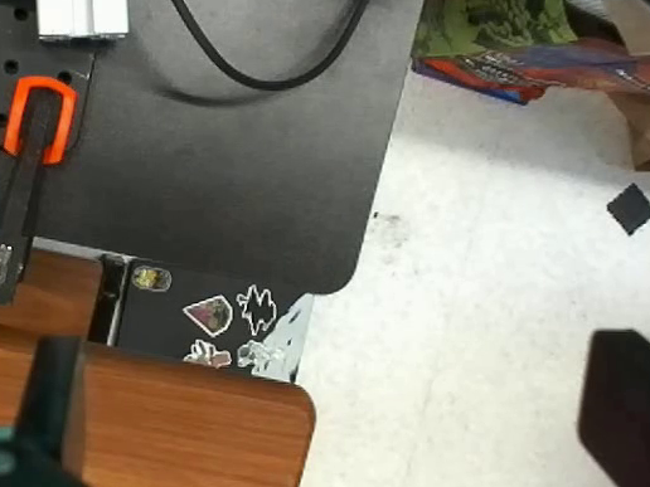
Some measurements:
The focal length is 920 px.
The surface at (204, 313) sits 116 cm from the camera.
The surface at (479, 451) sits 131 cm from the camera.
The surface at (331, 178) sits 47 cm from the camera.
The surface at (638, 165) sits 129 cm from the camera.
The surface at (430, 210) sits 125 cm from the camera.
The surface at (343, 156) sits 47 cm from the camera.
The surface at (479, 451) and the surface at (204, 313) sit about 44 cm from each other.
